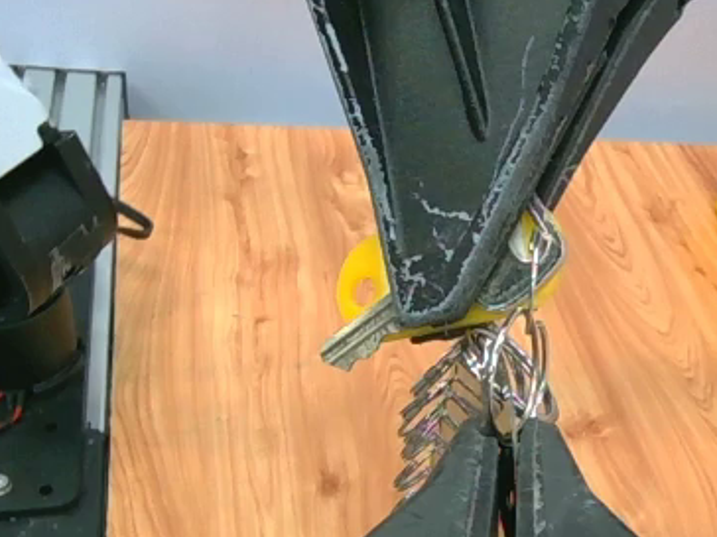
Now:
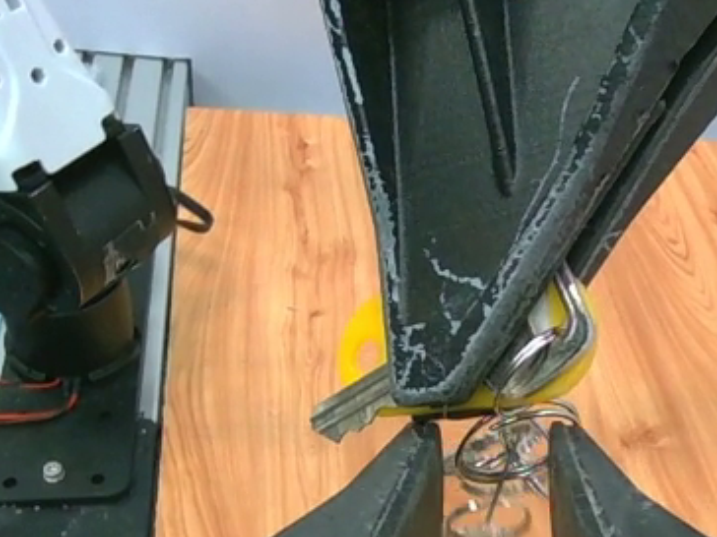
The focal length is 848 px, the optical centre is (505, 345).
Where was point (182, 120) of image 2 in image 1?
[117, 133]
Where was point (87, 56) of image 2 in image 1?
[18, 70]
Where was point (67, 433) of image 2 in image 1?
[13, 446]
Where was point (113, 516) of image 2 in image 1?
[63, 526]
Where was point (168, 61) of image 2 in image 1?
[101, 75]
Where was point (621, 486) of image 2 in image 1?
on the gripper
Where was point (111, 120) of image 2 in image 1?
[47, 128]
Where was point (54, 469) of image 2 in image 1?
[0, 482]
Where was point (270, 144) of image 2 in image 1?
[209, 155]
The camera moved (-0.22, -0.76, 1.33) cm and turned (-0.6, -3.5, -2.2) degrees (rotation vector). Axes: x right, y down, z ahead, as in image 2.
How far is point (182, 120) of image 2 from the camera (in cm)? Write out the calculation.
In image 1: (117, 133)
Lens distortion: small
Corrected for the turn = (117, 133) rotated by (0.6, 3.5, 2.2) degrees = (185, 116)
Disparity in y = 116 - 120 = -4 px, too small to triangulate
Depth by eye ≈ 63.7 cm
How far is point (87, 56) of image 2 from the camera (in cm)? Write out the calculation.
In image 1: (18, 70)
Lens distortion: small
Corrected for the turn = (18, 70) rotated by (0.6, 3.5, 2.2) degrees = (94, 52)
Disparity in x = 94 - 87 = 7 px, too small to triangulate
Depth by eye ≈ 66.5 cm
